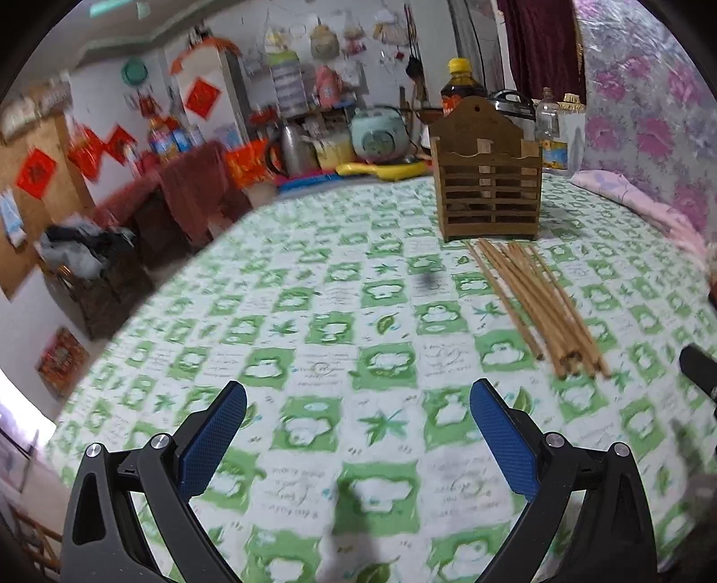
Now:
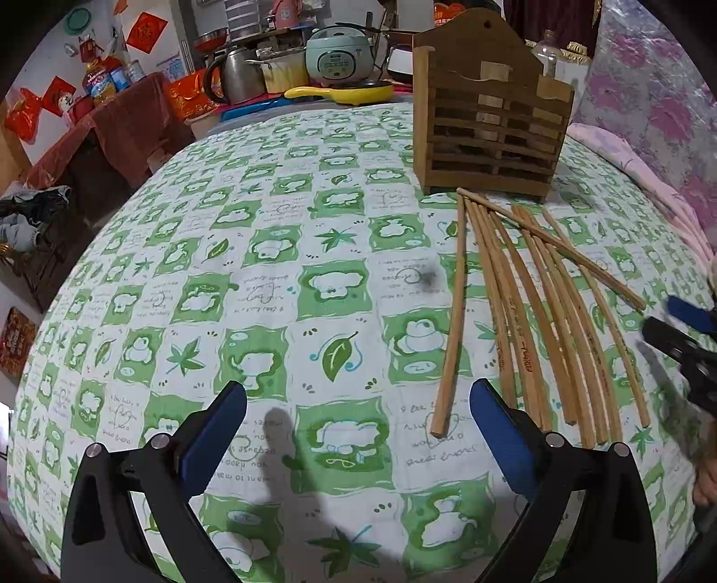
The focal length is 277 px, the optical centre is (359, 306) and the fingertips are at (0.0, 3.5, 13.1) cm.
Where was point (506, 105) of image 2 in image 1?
[493, 170]
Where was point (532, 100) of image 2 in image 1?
[510, 162]
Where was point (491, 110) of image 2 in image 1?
[484, 175]
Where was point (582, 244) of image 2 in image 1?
[564, 261]
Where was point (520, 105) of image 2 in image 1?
[503, 168]
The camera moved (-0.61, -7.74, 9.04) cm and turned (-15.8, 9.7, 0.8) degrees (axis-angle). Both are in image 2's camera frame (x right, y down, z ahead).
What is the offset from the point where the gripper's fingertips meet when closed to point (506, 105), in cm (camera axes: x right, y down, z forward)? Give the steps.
Same point in image 1: (493, 170)
Lens distortion: too large to triangulate
Estimated depth ≈ 16.4 cm
Right of the camera ≈ 12.5 cm
Down from the camera ≈ -17.1 cm
From the fingertips = (right, down, depth) - fingertips = (12.5, -17.1, 16.4) - (0.0, 3.5, 13.1) = (12.5, -20.6, 3.3) cm
Between the fingers? no
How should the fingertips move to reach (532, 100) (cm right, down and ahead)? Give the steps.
Same point in image 1: (510, 162)
Lens distortion: too large to triangulate
Estimated depth ≈ 15.3 cm
Right of the camera ≈ 15.0 cm
Down from the camera ≈ -17.9 cm
From the fingertips = (right, down, depth) - fingertips = (15.0, -17.9, 15.3) - (0.0, 3.5, 13.1) = (15.0, -21.4, 2.2) cm
Between the fingers? no
